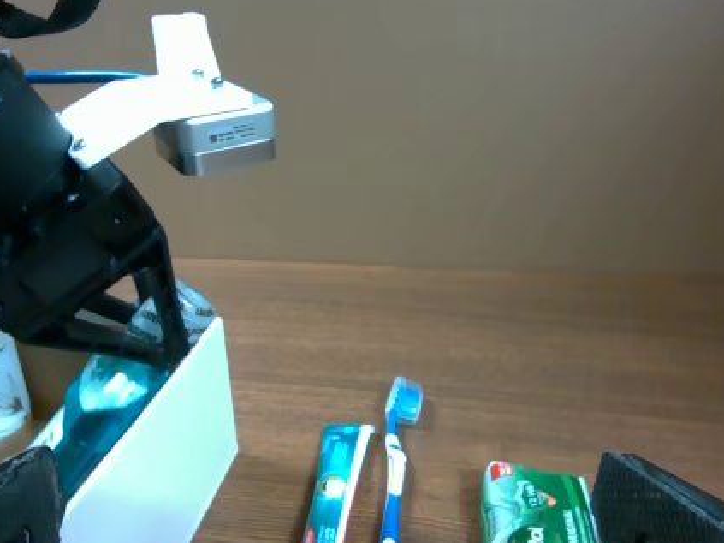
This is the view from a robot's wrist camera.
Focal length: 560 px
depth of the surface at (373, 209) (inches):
24
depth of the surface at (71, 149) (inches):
8
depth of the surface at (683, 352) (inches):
19
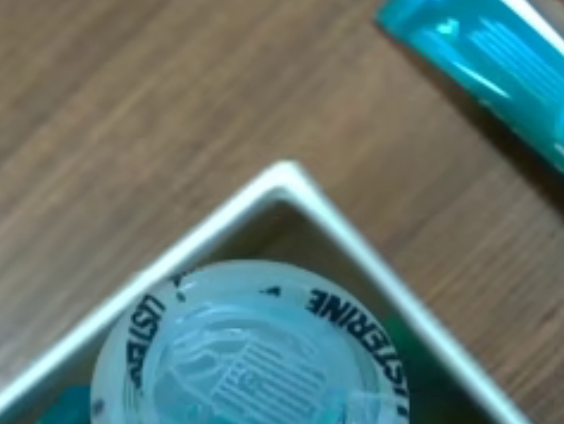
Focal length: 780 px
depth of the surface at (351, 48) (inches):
9
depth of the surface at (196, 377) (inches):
3
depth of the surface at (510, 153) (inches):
9
